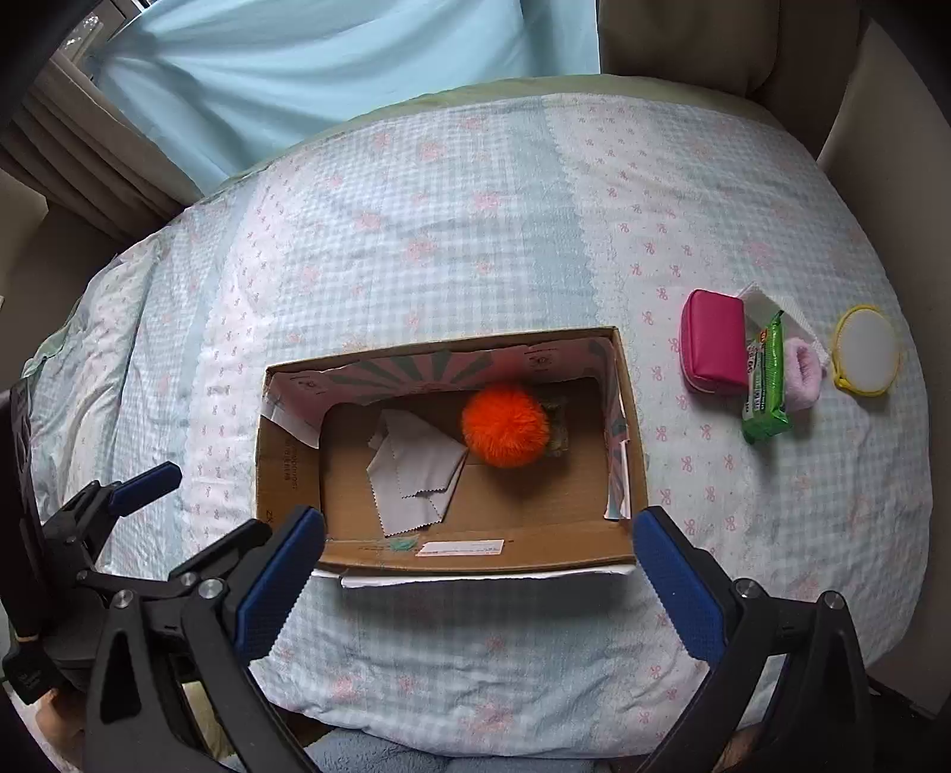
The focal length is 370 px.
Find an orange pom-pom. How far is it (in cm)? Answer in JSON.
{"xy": [506, 423], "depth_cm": 29.1}
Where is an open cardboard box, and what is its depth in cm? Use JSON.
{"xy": [475, 554], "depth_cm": 25.5}
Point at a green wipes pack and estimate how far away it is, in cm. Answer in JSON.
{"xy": [767, 380], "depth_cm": 25.2}
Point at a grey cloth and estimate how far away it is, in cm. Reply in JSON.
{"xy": [416, 475], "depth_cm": 35.4}
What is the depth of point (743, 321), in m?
0.288
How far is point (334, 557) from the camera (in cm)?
25.8
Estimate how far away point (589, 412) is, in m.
0.335
